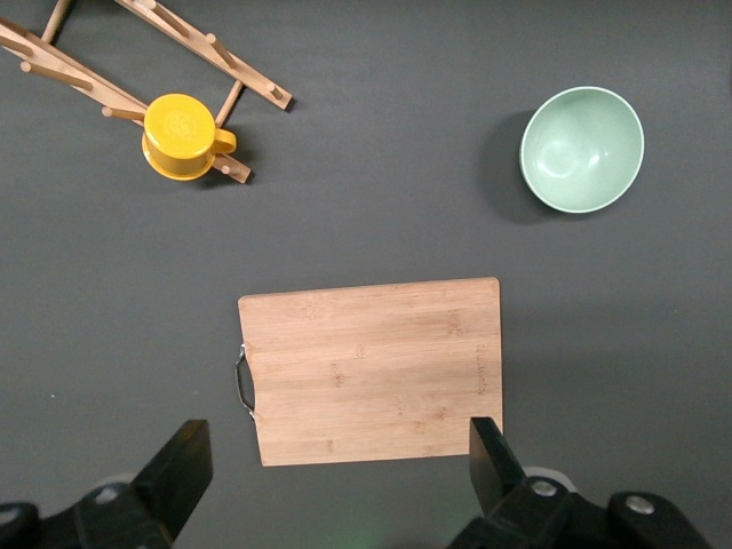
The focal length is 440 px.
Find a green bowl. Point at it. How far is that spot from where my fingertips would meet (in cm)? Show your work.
Where the fingertips would meet: pixel (341, 446), depth ≈ 16.4 cm
Green bowl: pixel (583, 137), depth ≈ 51.7 cm
Ahead = object depth − fingertip depth = 51.7 − 16.4 = 35.3 cm
Right of the fingertips ≈ 26.2 cm
Down from the fingertips ≈ -22.9 cm
Distance = √(ahead² + right² + down²) = √(35.3² + 26.2² + (-22.9)²) = 49.6 cm
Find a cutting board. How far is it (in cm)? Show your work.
Location: (370, 372)
Edges: (253, 381), (499, 364)
Size in the image = √((499 − 253)² + (381 − 364)²) = 247 px
True size ≈ 32.2 cm
Depth = focal length × true size / size in the image = 440 × 32.2 / 247 = 57.4 cm
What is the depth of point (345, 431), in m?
0.594
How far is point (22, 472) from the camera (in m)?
0.626
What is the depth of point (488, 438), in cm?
13.1
